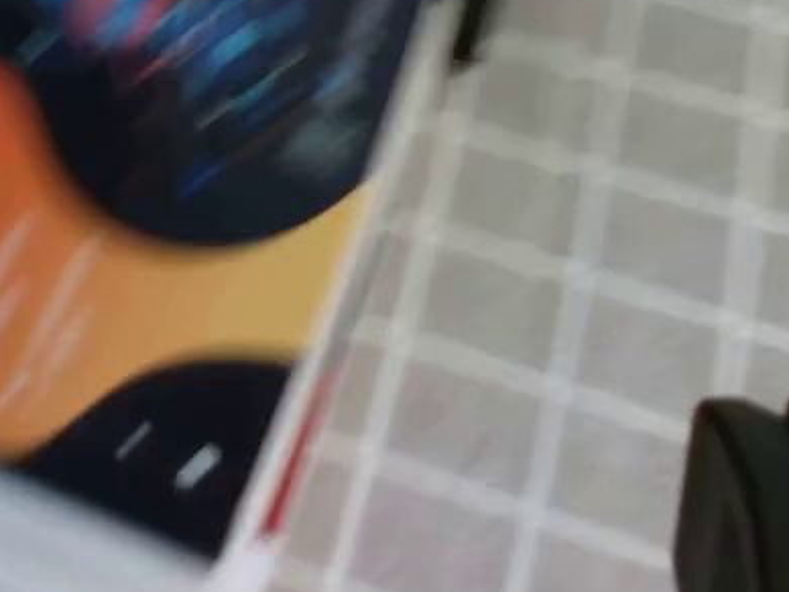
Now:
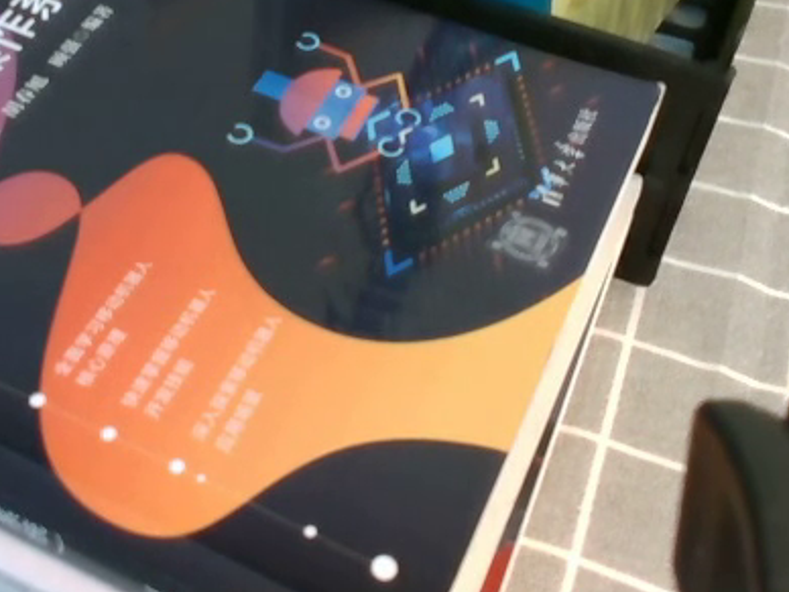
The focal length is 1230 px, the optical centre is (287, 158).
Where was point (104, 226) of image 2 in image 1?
out of view
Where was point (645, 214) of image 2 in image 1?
[454, 21]
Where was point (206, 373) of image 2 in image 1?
[31, 301]
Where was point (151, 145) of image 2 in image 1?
out of view
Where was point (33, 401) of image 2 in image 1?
out of view
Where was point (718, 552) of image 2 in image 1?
on the gripper
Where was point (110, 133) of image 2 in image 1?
out of view
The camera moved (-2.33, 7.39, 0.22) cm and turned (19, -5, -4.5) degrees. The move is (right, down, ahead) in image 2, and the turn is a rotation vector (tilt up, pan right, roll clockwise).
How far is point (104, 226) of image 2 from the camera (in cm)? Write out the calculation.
Same point in image 1: out of view, so can't triangulate
Estimated depth ~ 28.4 cm
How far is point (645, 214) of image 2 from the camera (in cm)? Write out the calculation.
Same point in image 1: (454, 21)
Lens distortion: small
Without the rotation = (454, 21) rotated by (-19, 5, 4.5) degrees = (565, 454)
Shift in y = 454 - 214 = 240 px
Pixels from centre = 454 - 158 = 296 px
Depth = (focal length * move down - pixels from centre * move ahead) / shift = (1230 * 7.39 - 296 * 0.22) / 240 = (9089.7 - 65.12) / 240 = 9024.58 / 240 = 37.6 cm
